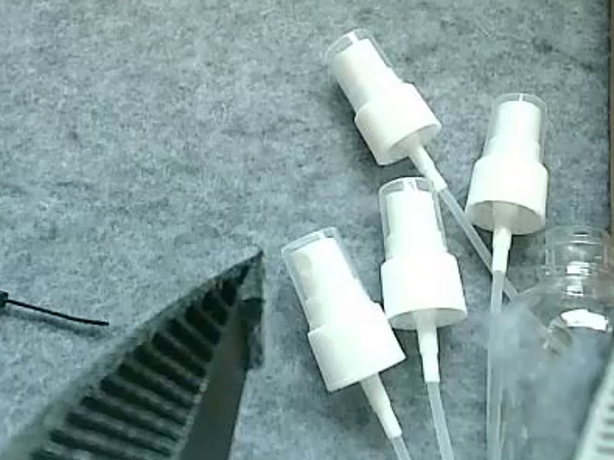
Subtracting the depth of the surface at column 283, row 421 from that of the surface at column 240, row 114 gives 0.036 m.
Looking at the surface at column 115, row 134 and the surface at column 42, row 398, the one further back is the surface at column 115, row 134.
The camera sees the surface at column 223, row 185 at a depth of 0.225 m.
